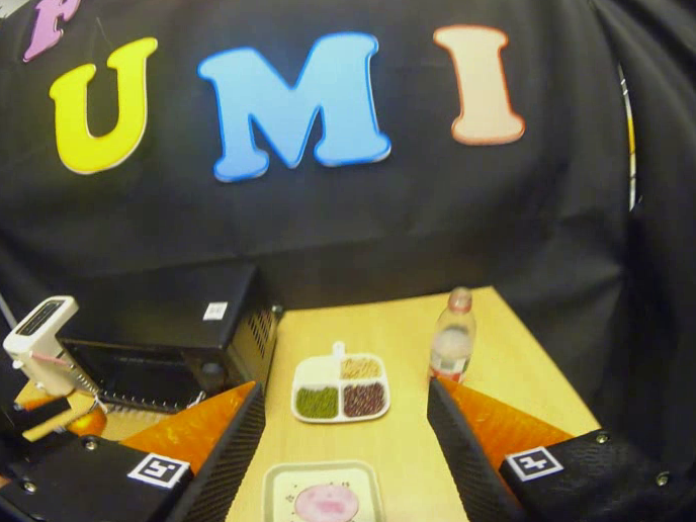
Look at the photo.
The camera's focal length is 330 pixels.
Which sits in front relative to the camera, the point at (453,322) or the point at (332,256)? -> The point at (453,322), it seems.
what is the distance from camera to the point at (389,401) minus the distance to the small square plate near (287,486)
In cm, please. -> My estimate is 12.5 cm.
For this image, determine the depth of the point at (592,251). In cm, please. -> About 60.3 cm.
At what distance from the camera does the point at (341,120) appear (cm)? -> 49.9 cm or so.
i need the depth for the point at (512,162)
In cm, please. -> The point at (512,162) sits about 54.7 cm away.
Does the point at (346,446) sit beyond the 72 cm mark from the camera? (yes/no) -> no
